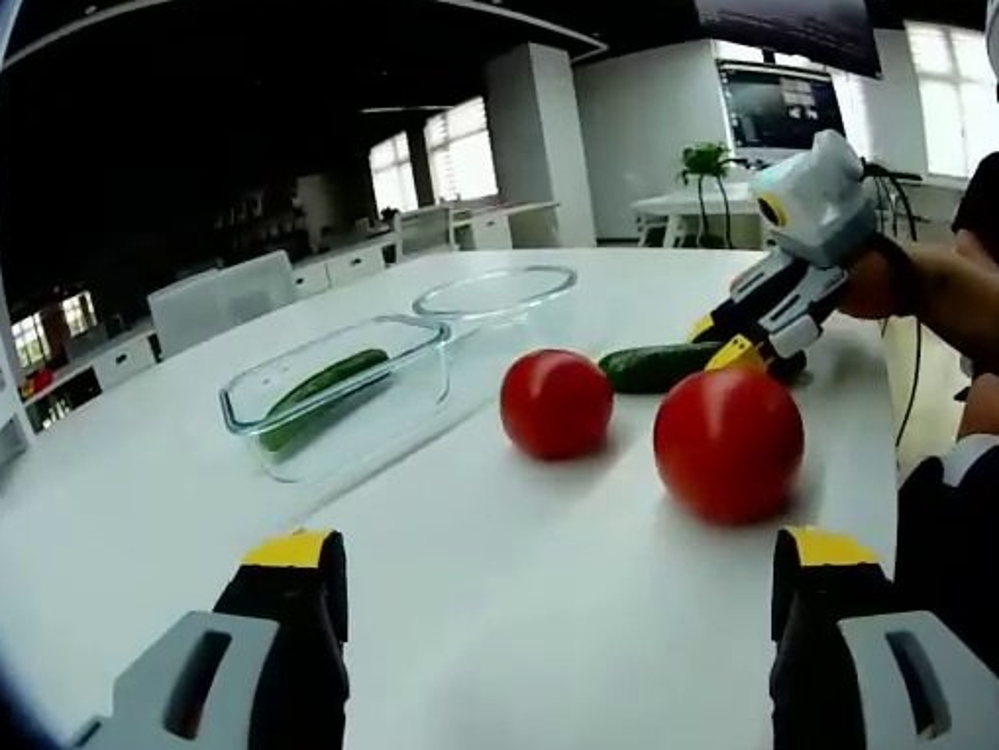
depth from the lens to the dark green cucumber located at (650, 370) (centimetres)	30
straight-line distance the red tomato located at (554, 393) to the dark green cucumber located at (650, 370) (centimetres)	10
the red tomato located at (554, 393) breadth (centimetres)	6
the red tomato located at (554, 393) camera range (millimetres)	227
